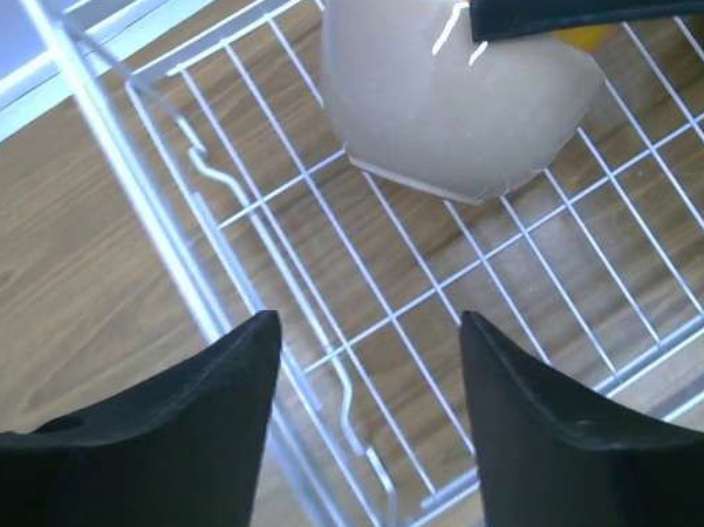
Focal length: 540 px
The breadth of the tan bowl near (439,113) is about 0.06 metres.
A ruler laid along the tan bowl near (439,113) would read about 0.09 metres.
